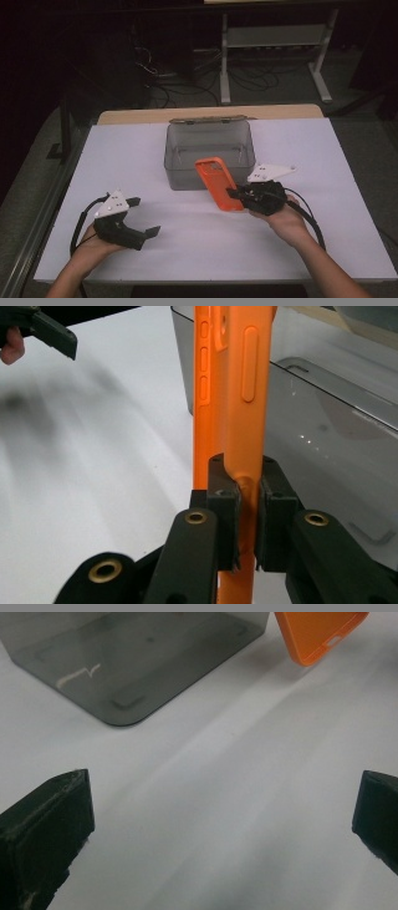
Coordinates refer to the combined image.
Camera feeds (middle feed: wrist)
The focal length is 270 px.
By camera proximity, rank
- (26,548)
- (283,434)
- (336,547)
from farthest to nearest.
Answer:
1. (26,548)
2. (283,434)
3. (336,547)

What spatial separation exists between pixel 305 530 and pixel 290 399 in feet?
0.313

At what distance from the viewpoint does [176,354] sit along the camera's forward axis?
36.3 centimetres

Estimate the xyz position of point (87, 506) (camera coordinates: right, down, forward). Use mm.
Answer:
(-85, 40, 212)

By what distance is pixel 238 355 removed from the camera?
0.234ft

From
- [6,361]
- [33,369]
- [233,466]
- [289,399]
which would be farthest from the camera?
[33,369]

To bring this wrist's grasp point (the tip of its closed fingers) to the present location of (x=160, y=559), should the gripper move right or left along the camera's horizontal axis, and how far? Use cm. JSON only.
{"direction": "left", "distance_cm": 2.3}

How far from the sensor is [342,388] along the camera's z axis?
0.909 ft

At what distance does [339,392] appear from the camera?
0.274 m

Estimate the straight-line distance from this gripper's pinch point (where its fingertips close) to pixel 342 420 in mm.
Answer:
56

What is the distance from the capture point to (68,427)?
0.279 m

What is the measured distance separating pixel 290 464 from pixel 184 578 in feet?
0.462

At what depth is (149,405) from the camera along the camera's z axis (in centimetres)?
29.1

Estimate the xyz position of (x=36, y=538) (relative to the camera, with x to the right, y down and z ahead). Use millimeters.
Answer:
(-115, 60, 198)

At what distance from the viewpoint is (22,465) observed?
249 millimetres

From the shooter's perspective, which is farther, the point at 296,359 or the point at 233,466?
the point at 296,359

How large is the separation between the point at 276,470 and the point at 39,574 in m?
0.174

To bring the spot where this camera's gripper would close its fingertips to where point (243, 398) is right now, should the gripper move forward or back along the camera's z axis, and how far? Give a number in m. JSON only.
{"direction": "back", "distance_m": 0.038}

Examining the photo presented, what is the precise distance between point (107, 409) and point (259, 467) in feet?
0.810

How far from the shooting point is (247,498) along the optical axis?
8.1cm

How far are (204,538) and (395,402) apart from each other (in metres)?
0.284

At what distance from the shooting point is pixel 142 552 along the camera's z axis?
182 millimetres

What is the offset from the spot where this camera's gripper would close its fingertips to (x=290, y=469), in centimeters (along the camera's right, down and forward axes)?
(4.6, 0.3, 6.6)

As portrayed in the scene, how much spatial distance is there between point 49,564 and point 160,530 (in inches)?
2.98

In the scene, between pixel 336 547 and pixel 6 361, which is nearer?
pixel 336 547

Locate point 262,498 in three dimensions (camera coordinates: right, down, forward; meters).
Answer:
(0.018, 0.012, 0.076)
